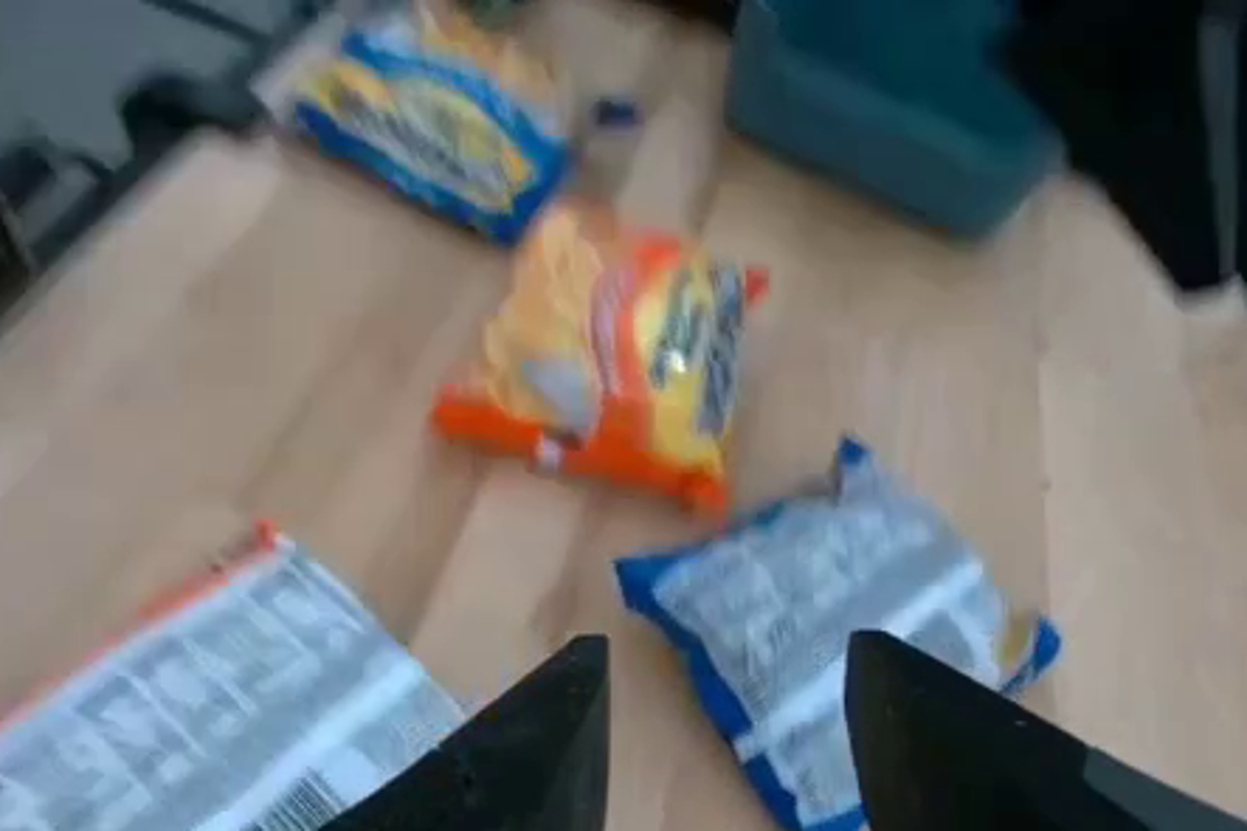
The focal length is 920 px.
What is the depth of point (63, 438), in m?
0.303
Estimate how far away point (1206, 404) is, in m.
0.487
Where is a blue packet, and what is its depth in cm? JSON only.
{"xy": [429, 102], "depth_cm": 41.8}
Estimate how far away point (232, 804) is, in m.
0.224
